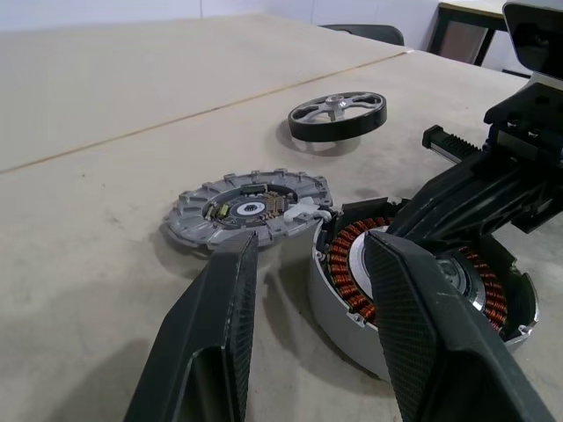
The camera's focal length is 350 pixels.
> Judge whether pixel (545, 394) lies more than 70 mm away from the camera.
yes
> What's the z-distance of pixel (408, 396) from the camera?
72 mm
> Based on this photo, what's the distance between pixel (244, 204) and pixel (386, 200)?
71 mm
> How much distance separates the camera from pixel (131, 280)?
149 mm
> which one closer to camera, pixel (386, 200) or pixel (153, 203)?
pixel (386, 200)
> Where along the depth axis is pixel (244, 204), counting from the camera?
180 mm
> What's the as-the-crow-flies distance from pixel (408, 396) to pixel (545, 394)?
96 mm
